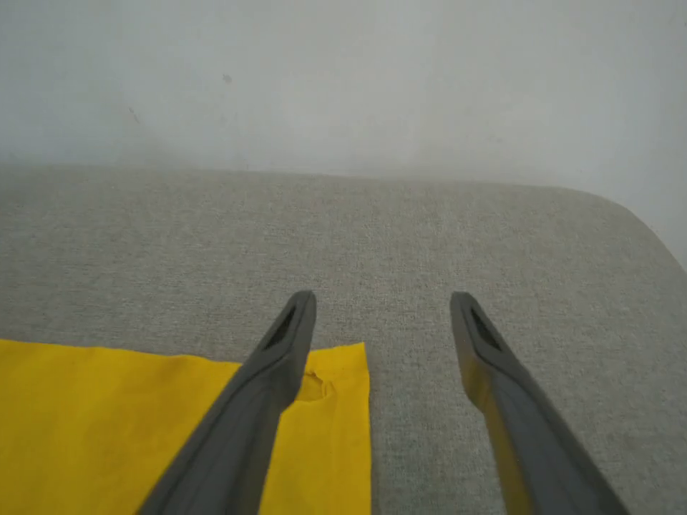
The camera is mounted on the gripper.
Which is closer: the spot at [432, 467], the spot at [21, 282]?
[A] the spot at [432, 467]
[B] the spot at [21, 282]

A

For my depth test, please say which of the spot at [507, 189] and the spot at [80, 356] is the farther object.
[A] the spot at [80, 356]
[B] the spot at [507, 189]

B

I'd like to know the distance between the spot at [80, 356] and the spot at [21, 282].
[A] 9 cm
[B] 13 cm

A

Find the distance between the spot at [507, 189] and the spot at [563, 282].
[A] 13 cm
[B] 20 cm
[C] 8 cm

A

Please compute the straight-line distance between the spot at [103, 289] and the spot at [432, 467].
[A] 22 cm
[B] 5 cm
[C] 11 cm
[D] 3 cm

A

camera to the spot at [600, 322] distance pls
[A] 22 cm
[B] 12 cm
[C] 6 cm
[D] 41 cm

A

Find the depth of the spot at [563, 282].
[A] 48 cm
[B] 6 cm
[C] 12 cm
[D] 24 cm

D

So how far away from us is the spot at [103, 289] in this picture?
[A] 37 cm
[B] 23 cm

B

